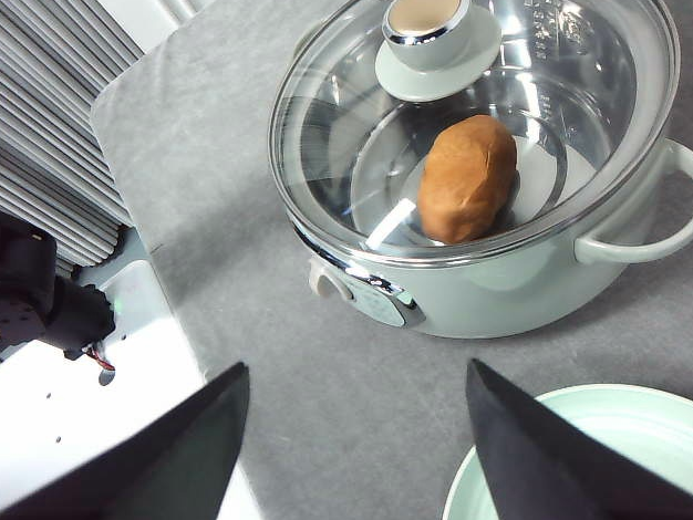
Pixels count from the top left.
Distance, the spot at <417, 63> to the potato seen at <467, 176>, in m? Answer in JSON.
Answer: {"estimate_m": 0.079}
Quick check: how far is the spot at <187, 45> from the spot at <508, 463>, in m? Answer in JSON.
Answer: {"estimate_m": 0.728}
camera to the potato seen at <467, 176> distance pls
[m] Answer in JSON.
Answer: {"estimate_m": 0.311}
